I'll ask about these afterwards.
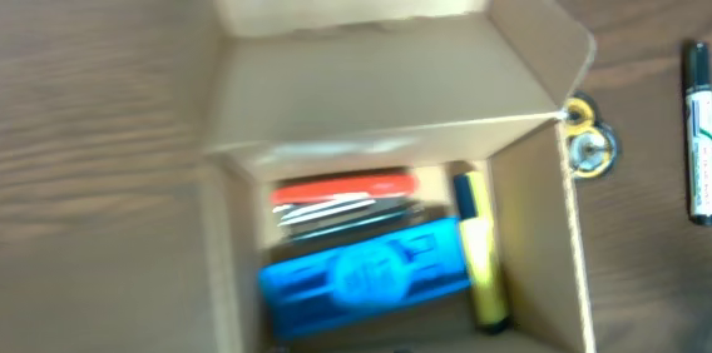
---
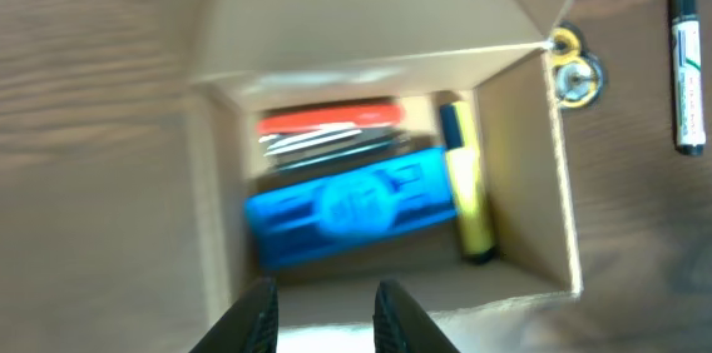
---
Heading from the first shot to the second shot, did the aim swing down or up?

down

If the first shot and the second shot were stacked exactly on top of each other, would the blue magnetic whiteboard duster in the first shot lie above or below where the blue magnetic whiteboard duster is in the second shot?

below

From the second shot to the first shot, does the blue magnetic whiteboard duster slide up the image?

no

